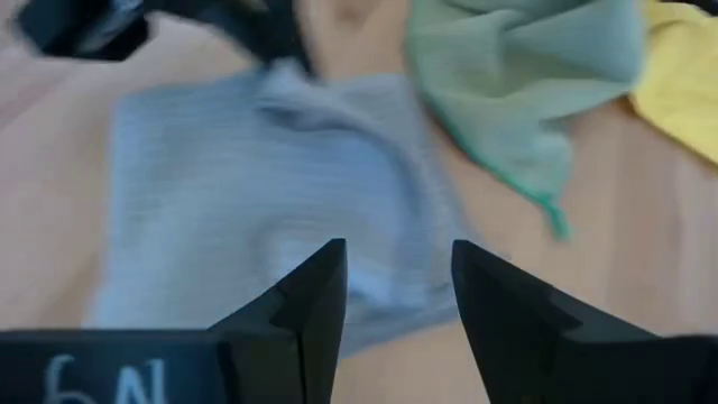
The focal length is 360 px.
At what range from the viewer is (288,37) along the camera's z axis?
0.523ft

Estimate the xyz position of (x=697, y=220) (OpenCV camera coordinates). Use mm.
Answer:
(256, 14, 276)

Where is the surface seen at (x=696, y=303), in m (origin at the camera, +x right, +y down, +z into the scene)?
(0.223, 0.068, 0.241)

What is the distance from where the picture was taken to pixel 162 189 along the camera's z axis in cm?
21.1

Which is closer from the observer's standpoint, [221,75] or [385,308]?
[385,308]

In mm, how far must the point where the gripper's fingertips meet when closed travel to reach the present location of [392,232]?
116

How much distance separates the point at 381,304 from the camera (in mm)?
203

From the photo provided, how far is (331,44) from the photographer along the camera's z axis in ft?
0.956

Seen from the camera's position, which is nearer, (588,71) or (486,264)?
(486,264)

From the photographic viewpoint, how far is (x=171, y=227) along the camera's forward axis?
20.2 cm

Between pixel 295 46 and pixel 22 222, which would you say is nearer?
pixel 295 46

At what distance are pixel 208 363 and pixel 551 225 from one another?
0.840ft

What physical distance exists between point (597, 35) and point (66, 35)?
1.062 ft

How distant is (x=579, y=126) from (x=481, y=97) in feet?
0.314

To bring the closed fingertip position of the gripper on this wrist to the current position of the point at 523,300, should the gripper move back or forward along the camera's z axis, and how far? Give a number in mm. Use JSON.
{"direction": "back", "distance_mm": 40}

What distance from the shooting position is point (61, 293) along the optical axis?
0.178 m

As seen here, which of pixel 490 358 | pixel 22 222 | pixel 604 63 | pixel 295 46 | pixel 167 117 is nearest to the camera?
pixel 490 358

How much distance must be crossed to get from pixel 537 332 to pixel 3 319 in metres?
0.227

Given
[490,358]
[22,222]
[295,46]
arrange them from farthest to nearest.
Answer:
[22,222] → [295,46] → [490,358]

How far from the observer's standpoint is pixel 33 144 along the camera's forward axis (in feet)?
0.689

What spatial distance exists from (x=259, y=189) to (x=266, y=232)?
0.096ft

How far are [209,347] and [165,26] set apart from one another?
0.300m

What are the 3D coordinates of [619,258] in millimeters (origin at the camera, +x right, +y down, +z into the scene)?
(177, 39, 247)

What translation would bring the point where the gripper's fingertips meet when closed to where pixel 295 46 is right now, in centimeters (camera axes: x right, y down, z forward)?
(-4.0, -8.7, 5.2)

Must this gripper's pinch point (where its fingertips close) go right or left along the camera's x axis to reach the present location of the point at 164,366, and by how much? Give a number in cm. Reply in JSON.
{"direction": "left", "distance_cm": 2.9}

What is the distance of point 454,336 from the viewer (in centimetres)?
20.3

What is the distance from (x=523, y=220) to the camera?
24.7 centimetres
